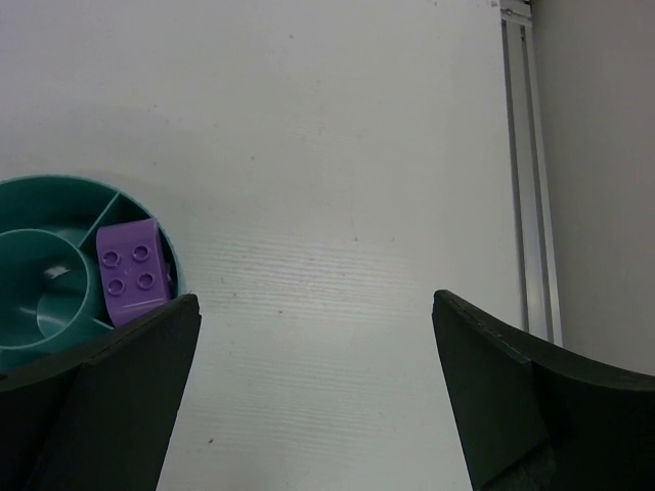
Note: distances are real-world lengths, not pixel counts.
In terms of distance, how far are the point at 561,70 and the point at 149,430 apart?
1.975 ft

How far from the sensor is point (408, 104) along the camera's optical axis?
443 millimetres

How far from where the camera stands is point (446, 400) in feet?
1.185

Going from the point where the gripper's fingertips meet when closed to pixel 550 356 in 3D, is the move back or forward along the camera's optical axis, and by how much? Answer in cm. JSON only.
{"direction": "back", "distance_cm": 6.6}

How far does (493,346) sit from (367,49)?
435 millimetres

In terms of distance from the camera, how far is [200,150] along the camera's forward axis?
0.371 meters

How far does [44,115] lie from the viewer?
1.134 ft

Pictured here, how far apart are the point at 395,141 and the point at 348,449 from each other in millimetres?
298

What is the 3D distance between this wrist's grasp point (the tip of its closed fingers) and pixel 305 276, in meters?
0.214

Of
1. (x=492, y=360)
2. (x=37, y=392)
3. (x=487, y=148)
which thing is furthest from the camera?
(x=487, y=148)

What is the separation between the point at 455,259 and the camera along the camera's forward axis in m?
0.404

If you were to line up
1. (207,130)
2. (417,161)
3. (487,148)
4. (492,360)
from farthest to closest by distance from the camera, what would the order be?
1. (487,148)
2. (417,161)
3. (207,130)
4. (492,360)

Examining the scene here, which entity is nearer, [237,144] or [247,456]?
[247,456]

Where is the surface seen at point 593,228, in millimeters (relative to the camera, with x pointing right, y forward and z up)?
(285, 434, 22)

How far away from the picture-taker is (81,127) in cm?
35.0

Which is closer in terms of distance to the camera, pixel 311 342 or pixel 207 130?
pixel 311 342

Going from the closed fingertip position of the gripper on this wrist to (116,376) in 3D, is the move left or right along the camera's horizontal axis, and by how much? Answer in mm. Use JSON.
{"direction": "left", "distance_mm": 43}

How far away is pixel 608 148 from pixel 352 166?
280 millimetres

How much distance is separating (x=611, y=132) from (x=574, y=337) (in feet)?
0.736

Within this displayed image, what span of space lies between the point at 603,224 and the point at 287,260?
13.18 inches

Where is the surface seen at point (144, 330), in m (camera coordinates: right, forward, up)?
(-0.049, 0.106, -0.022)

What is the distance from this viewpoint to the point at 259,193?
14.69 inches

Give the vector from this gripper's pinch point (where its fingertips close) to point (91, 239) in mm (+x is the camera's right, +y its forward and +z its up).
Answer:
(-139, 94, 24)

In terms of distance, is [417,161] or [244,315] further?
[417,161]

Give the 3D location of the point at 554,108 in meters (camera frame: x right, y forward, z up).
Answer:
(0.285, 0.509, 0.178)

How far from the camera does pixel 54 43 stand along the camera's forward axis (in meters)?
0.365

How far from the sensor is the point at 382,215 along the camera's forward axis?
1.305 ft
